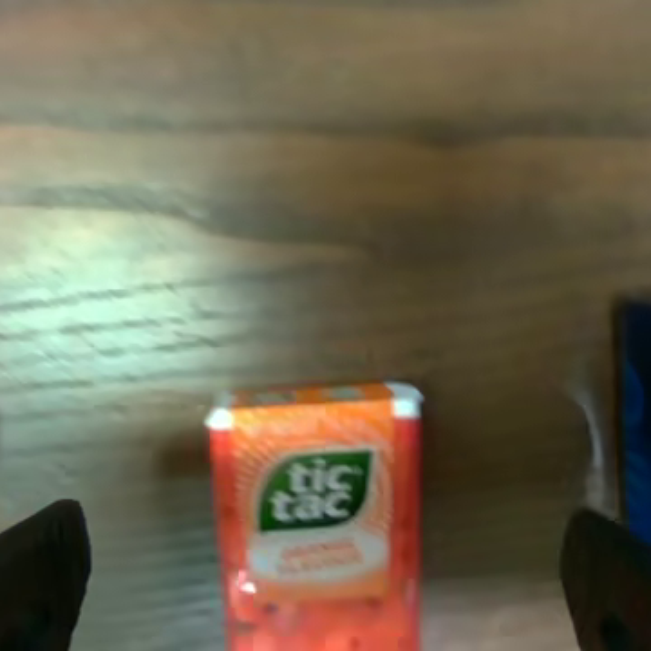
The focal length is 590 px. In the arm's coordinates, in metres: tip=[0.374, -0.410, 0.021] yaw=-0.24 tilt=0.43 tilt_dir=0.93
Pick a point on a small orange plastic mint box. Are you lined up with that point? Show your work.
Small orange plastic mint box: at (313, 507)
Going straight down, the gripper lands at: (308, 520)
Error right in the picture ~ 0.001 m
Error up in the picture ~ 0.002 m
Picture right, in the arm's axes = (cos(yaw), sin(yaw)) = (cos(-0.24), sin(-0.24)) = (0.971, -0.238)
Picture up, in the arm's axes = (-sin(yaw), cos(yaw)) = (0.238, 0.971)
Move = error right * picture right + error up * picture up = 0.001 * (0.971, -0.238) + 0.002 * (0.238, 0.971) = (0.001, 0.002) m
Target = tip + move = (0.374, -0.410) + (0.001, 0.002) = (0.375, -0.408) m
Length of the move = sqrt(0.001**2 + 0.002**2) = 0.002 m
Lined up (within 0.02 m)? 0.002 < 0.02, so yes
